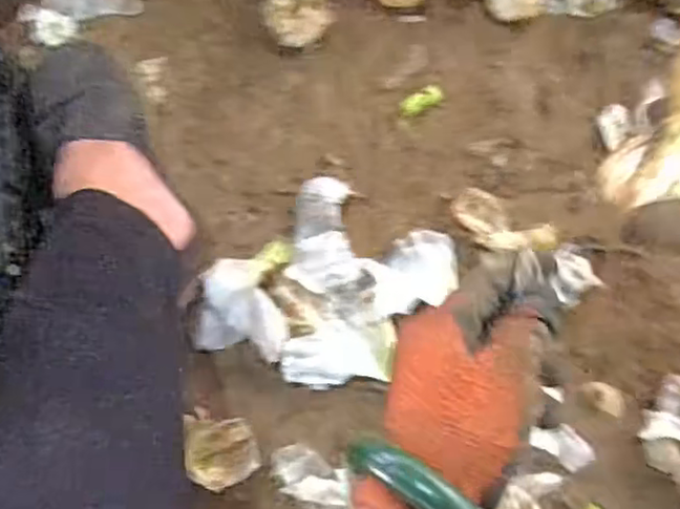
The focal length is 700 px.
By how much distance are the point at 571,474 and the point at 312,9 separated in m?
0.410

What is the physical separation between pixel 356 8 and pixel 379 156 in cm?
12.9

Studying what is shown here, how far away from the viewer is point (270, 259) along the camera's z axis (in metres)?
0.544

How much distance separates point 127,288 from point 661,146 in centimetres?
39.6

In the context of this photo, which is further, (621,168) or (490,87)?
(490,87)

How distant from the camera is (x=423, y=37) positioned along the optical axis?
0.587 metres

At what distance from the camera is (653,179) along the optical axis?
32.6 cm

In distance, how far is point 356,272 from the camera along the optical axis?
1.830ft

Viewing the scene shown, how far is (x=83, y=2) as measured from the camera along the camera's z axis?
1.970 feet

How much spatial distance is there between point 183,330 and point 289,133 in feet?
0.595

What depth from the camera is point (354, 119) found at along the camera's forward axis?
577mm

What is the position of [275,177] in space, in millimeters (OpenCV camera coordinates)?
(-52, -62, 573)

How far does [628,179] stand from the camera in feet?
1.078

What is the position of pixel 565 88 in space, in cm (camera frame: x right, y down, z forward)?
(18.7, -13.8, 57.6)

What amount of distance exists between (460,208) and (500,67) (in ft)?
0.416

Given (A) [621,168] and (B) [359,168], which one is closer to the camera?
(A) [621,168]

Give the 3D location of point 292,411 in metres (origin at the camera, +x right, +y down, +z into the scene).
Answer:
(-0.038, 0.127, 0.570)

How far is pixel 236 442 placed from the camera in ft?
1.778

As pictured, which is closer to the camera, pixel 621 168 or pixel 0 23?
pixel 621 168

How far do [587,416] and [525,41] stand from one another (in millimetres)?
305

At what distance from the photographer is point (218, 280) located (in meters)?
0.560
